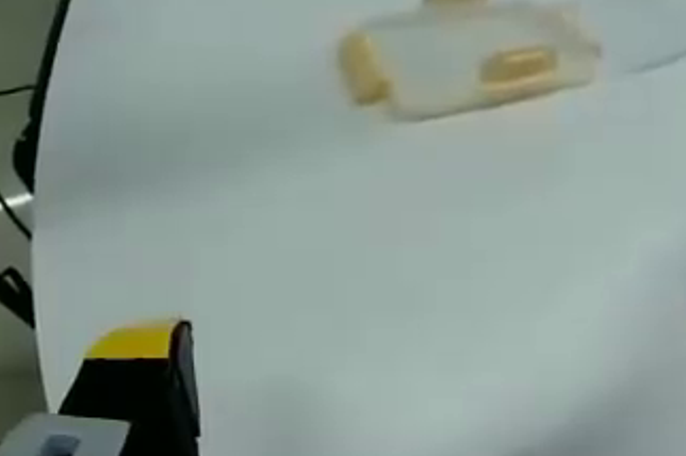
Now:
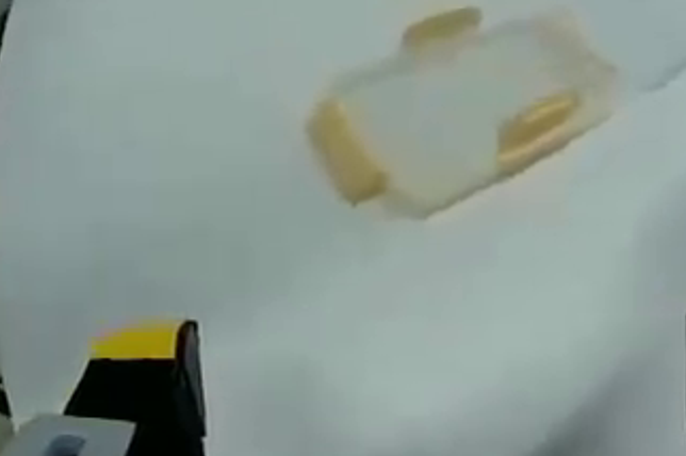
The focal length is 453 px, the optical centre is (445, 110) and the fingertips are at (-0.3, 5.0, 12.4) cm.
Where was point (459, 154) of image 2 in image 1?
[451, 83]
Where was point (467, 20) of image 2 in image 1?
out of view
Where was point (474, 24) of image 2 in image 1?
out of view
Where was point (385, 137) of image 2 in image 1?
[395, 63]
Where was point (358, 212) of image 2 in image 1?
[362, 108]
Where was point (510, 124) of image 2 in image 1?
[492, 59]
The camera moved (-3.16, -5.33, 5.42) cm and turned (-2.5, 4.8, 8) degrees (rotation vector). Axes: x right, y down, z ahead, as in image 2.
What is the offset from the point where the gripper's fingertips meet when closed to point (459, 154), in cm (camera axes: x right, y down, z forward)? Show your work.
Same point in image 1: (451, 83)
Lens distortion: small
Without the rotation = (451, 83) rotated by (2.5, -4.8, -8) degrees = (408, 65)
Shift in y = 65 − 154 = -89 px
Pixels from centre = 65 − 110 = -45 px
Depth = (focal length × move down − pixels from centre × move ahead) / shift = (453 × (-5.33) − (-45) × 5.42) / (-89) = (-2414.49 − (-243.9)) / (-89) = -2170.59 / (-89) = 24.4 cm
Right of the camera = (x − centre x) × depth / focal length = (459 − 445) × 24.4 / 453 = 0.8 cm
Down from the camera = (y − centre y) × depth / focal length = (154 − 110) × 24.4 / 453 = 2.4 cm
From the fingertips = (right, down, depth) − fingertips = (0.8, 2.4, 24.4) − (-0.3, 5.0, 12.4) = (1.1, -2.6, 12.0) cm
Between the fingers? no
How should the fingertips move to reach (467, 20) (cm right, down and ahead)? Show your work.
Same point in image 1: out of view, so can't triangulate
Depth by eye ≈ 29.3 cm
Right of the camera ≈ 1.4 cm
Down from the camera ≈ -6.0 cm
From the fingertips = (right, down, depth) − fingertips = (1.4, -6.0, 29.3) − (-0.3, 5.0, 12.4) = (1.7, -11.0, 16.9) cm
Between the fingers? no
